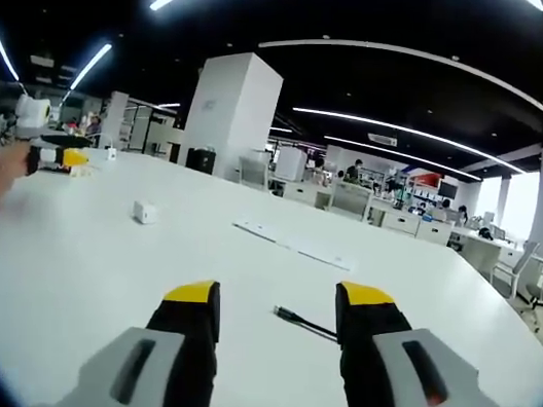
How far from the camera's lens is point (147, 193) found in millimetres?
587

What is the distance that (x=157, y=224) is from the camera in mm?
396

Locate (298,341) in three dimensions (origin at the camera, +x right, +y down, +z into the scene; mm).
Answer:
(27, 144, 191)

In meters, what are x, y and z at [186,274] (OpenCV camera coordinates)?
(-0.113, 0.097, 0.264)

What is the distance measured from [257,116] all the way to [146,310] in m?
3.51

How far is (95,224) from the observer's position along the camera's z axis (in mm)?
292

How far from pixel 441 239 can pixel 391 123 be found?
10.803 ft

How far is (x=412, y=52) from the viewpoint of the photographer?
5.307ft

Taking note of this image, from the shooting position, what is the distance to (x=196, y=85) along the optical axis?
3.38 m

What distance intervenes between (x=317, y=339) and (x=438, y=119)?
15.375ft

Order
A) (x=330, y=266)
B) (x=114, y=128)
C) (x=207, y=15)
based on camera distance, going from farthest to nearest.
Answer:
(x=114, y=128)
(x=207, y=15)
(x=330, y=266)

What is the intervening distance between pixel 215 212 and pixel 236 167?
2740mm

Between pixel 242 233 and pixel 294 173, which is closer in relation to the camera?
pixel 242 233

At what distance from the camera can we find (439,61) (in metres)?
1.48

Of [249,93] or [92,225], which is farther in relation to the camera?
[249,93]

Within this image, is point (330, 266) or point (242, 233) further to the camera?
point (242, 233)

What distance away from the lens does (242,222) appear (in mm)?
556

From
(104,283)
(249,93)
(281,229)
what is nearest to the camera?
(104,283)

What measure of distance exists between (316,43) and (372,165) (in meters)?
3.21

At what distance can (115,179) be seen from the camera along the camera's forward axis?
632 millimetres

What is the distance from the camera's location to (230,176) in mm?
3208

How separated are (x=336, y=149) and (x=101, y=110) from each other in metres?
7.21

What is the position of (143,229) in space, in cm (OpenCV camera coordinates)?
(-23.8, 5.2, 35.2)
